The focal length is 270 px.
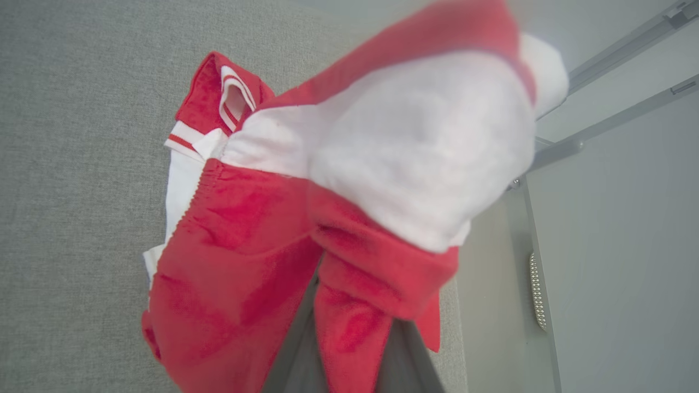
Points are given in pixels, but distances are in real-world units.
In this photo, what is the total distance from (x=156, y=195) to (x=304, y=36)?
17.7cm

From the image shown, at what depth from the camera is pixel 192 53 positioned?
189 mm

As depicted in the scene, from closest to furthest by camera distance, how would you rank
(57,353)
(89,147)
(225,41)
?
(57,353) < (89,147) < (225,41)

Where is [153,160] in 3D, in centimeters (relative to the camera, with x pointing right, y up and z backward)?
(-11.6, 2.0, -15.8)

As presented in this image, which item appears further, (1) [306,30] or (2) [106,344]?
(1) [306,30]

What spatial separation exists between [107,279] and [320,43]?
0.230 meters

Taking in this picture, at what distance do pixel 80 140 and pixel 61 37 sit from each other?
7.7 cm

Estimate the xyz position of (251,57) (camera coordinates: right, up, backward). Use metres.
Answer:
(-0.075, 0.107, -0.207)

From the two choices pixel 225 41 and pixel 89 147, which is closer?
pixel 89 147

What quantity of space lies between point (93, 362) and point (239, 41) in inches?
8.76

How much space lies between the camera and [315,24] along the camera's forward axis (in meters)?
0.245

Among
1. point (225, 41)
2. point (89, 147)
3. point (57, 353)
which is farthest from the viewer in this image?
point (225, 41)

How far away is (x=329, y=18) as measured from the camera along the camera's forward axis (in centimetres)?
25.5

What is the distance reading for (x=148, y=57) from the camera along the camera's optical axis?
0.176 m

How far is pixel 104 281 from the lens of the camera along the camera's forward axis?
134 mm

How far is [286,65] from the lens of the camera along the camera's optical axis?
0.216 meters

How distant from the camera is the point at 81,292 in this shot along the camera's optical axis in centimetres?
12.8

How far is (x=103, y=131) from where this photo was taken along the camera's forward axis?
0.151 meters

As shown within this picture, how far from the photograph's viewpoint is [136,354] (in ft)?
0.431

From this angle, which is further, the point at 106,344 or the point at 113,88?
the point at 113,88

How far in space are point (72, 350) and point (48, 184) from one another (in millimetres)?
86

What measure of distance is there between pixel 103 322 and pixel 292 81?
19.4cm

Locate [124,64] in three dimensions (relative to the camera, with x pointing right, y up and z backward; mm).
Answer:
(-145, 84, -168)
